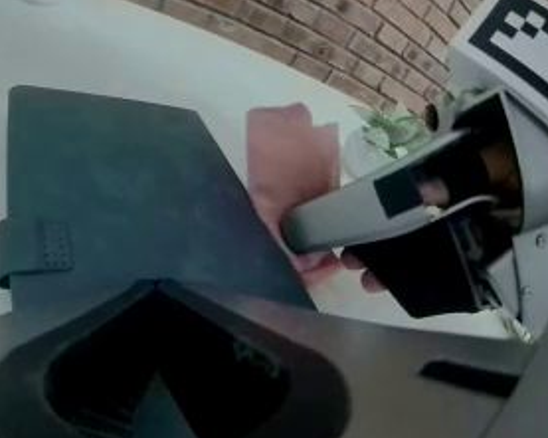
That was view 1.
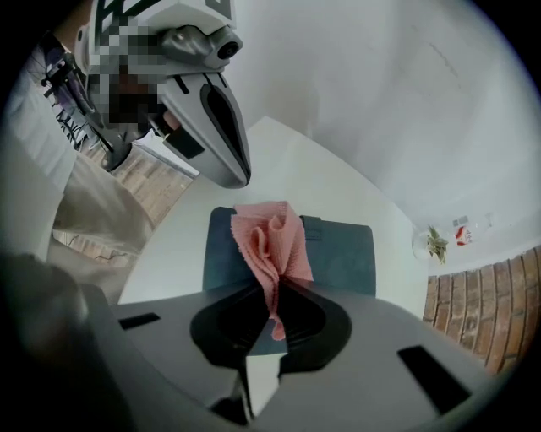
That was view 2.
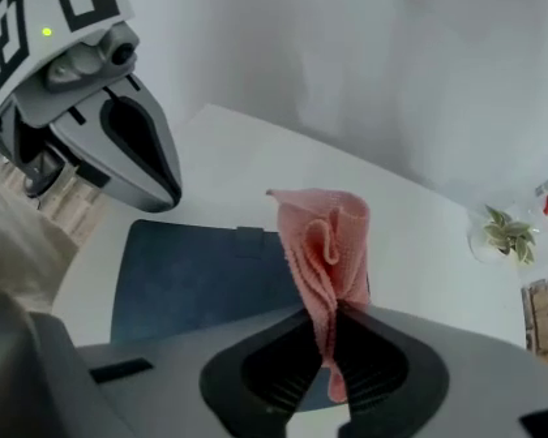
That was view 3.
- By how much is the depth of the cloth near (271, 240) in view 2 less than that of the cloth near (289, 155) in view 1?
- 0.072 m
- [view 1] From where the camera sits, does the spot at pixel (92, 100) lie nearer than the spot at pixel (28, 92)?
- No
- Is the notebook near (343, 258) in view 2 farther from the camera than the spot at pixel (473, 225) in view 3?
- No
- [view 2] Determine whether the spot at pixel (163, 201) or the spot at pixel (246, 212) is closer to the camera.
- The spot at pixel (246, 212)
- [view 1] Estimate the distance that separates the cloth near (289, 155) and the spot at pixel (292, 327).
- About 0.112 m
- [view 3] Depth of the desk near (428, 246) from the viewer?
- About 0.195 m
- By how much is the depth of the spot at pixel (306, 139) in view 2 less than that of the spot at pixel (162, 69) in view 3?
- 0.121 m
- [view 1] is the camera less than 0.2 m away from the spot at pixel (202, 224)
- Yes
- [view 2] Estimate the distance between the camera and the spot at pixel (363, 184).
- About 0.226 m
